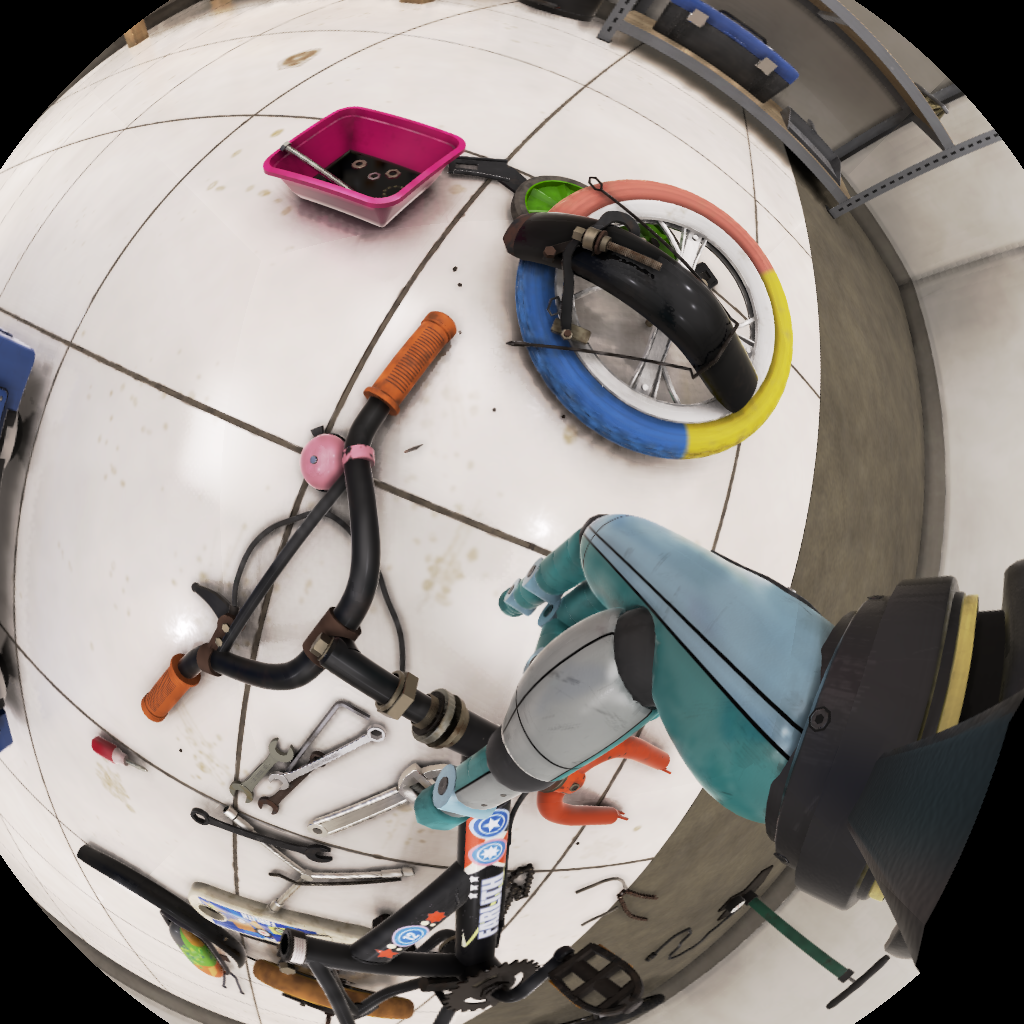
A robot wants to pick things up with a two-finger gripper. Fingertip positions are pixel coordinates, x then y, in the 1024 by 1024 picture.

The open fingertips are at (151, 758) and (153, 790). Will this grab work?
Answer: No

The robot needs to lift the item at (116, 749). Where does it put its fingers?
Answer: [[107, 730], [118, 765]]

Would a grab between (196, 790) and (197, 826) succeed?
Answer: No

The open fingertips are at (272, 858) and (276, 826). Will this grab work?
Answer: Yes

